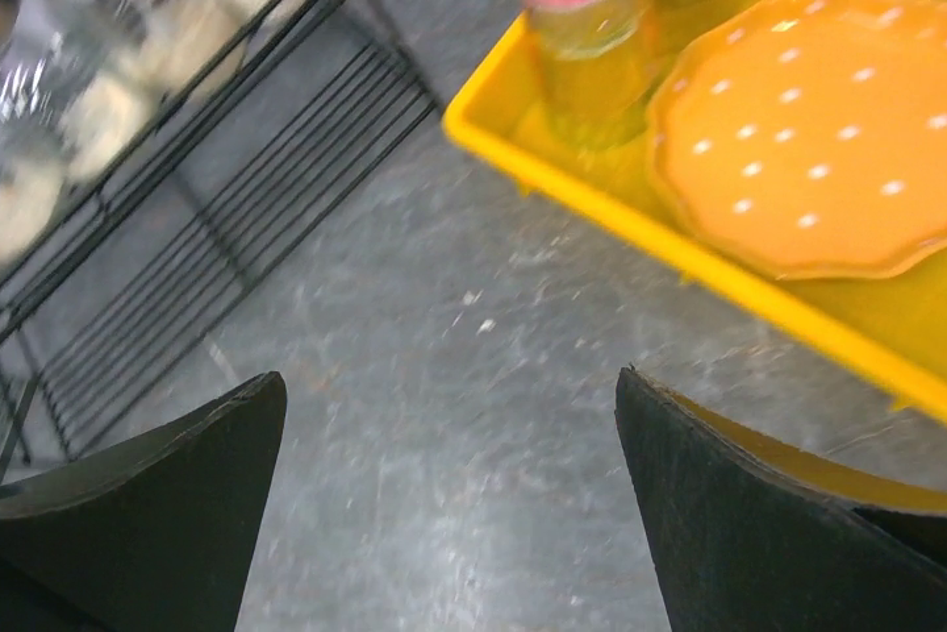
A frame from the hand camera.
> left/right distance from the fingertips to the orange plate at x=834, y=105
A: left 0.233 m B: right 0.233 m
B
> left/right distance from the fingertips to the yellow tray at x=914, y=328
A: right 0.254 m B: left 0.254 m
A
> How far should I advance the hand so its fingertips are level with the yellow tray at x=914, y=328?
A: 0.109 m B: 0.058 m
A
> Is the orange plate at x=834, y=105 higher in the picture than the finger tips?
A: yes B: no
A
